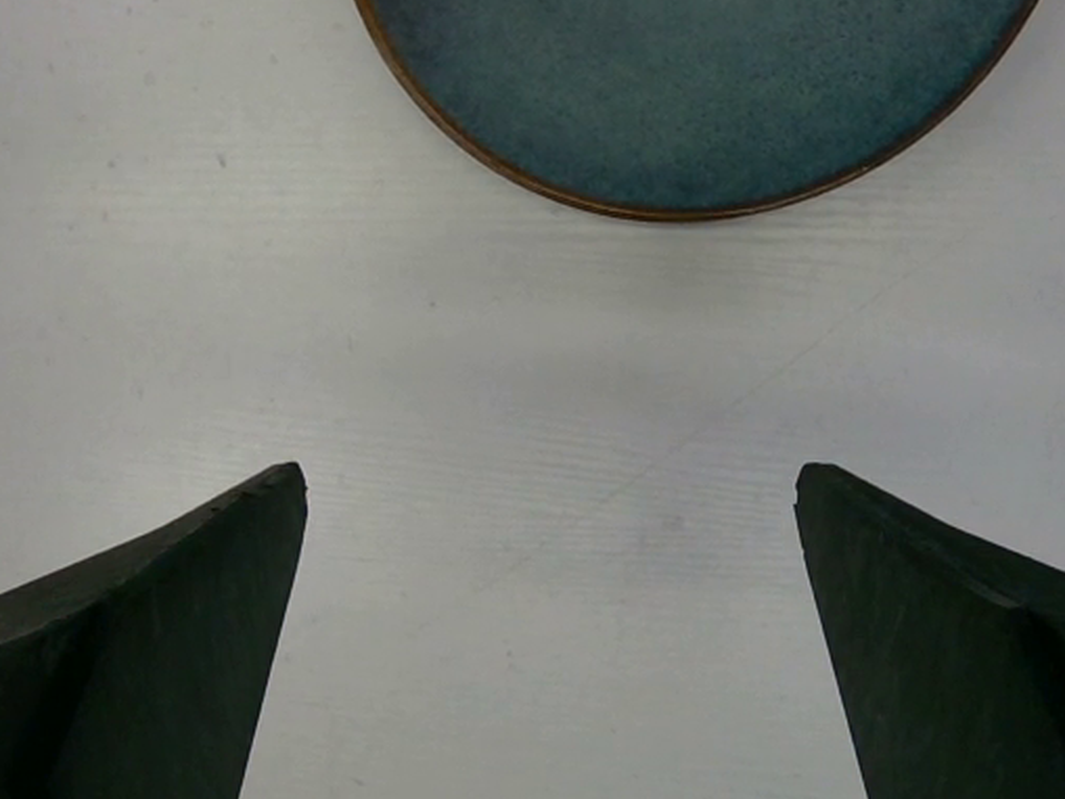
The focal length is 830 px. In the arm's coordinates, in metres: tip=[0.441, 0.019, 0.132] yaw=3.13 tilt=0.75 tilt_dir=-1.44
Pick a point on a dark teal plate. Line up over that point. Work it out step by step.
Dark teal plate: pixel (655, 32)
Going straight down, the gripper lands at: (602, 381)
Error right in the image ≈ 0.019 m
Error up in the image ≈ 0.113 m
Image right, in the arm's axes = (cos(yaw), sin(yaw)) = (cos(3.13), sin(3.13)) = (-1.000, 0.012)
Image up, in the arm's axes = (-sin(yaw), cos(yaw)) = (-0.012, -1.000)
Move = error right * image right + error up * image up = 0.019 * (-1.000, 0.012) + 0.113 * (-0.012, -1.000) = (-0.020, -0.113) m
Target = tip + move = (0.441, 0.019) + (-0.020, -0.113) = (0.421, -0.094) m
Length of the move = sqrt((-0.020)^2 + (-0.113)^2) = 0.115 m
Already lined up (within 0.02 m)? 0.115 >= 0.02, so no
